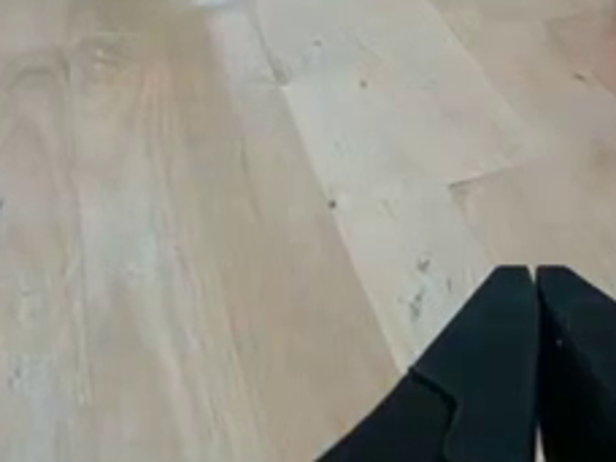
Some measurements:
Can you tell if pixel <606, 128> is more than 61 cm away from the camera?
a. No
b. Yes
a. No
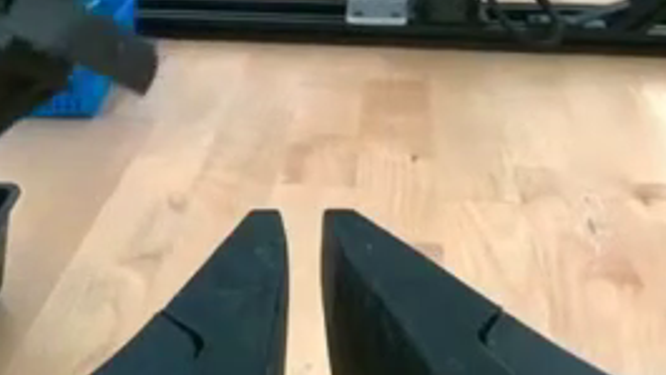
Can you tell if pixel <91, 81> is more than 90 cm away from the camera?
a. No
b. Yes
a. No
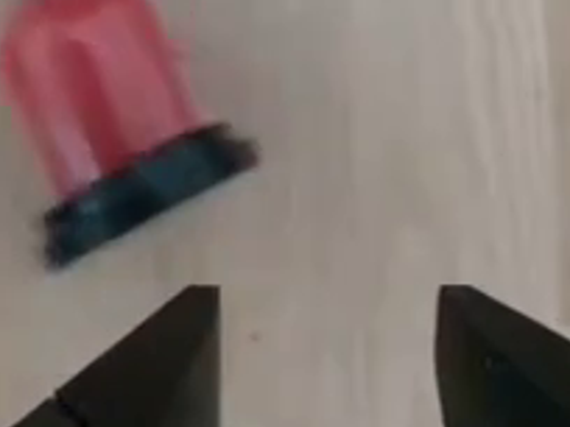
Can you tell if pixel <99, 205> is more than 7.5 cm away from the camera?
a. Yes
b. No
a. Yes
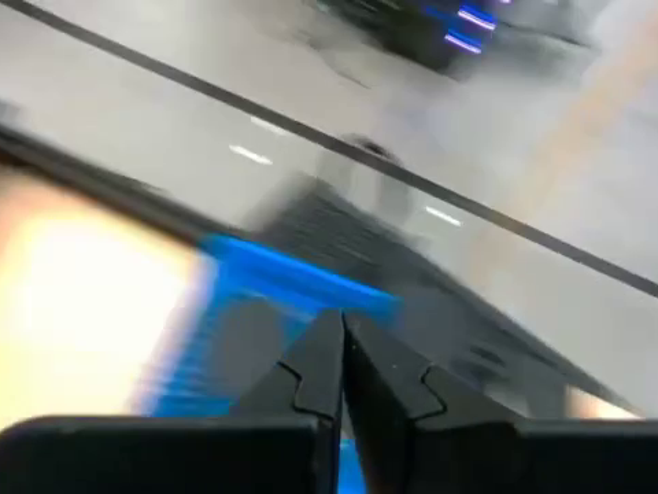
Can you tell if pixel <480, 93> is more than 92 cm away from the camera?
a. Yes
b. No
a. Yes
